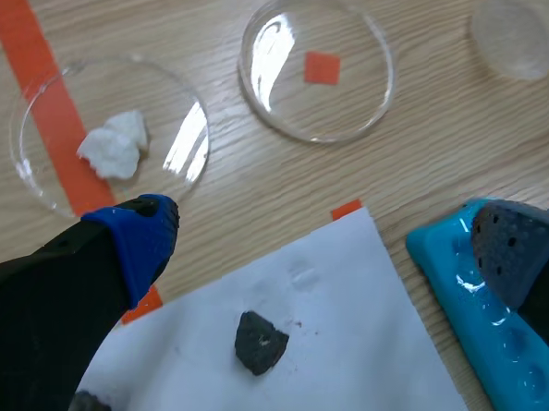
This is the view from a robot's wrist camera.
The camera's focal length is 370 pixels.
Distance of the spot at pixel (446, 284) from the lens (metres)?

0.190 m

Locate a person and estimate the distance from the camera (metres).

no person in this image

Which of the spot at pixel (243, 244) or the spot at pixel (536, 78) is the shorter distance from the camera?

the spot at pixel (243, 244)

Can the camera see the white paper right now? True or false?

true

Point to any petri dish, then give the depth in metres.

(184, 119), 0.202 m

